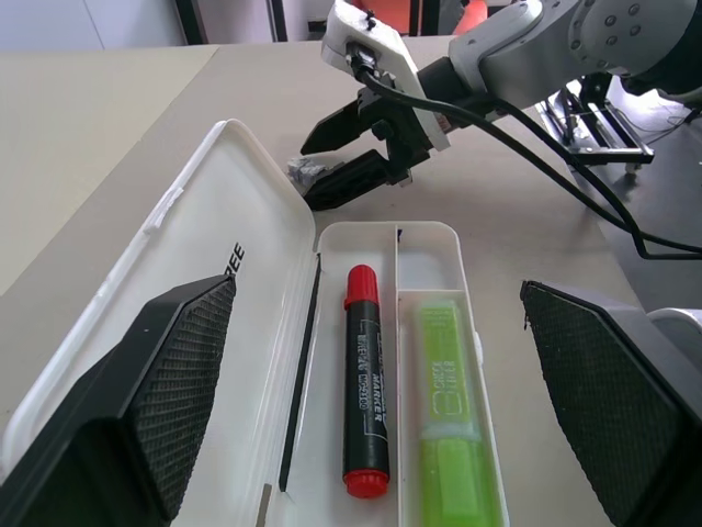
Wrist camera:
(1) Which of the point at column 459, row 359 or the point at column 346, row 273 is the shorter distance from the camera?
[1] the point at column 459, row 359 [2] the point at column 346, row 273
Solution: 1
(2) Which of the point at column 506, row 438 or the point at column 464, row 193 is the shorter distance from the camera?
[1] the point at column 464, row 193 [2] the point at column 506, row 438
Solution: 2
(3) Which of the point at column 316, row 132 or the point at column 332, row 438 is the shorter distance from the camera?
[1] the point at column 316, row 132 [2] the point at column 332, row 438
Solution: 2
